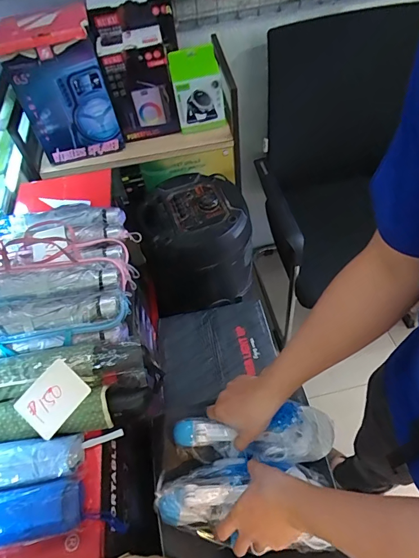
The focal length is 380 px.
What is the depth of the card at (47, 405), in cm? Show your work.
Edge pixels: (75, 373), (29, 424)
Real span ~ 9.3 cm
Apparent span = sqrt((75 - 29)**2 + (424 - 373)**2) = 69 px
Distance from the camera = focal length * real span / apparent span = 380 * 9.3 / 69 = 51.2 cm
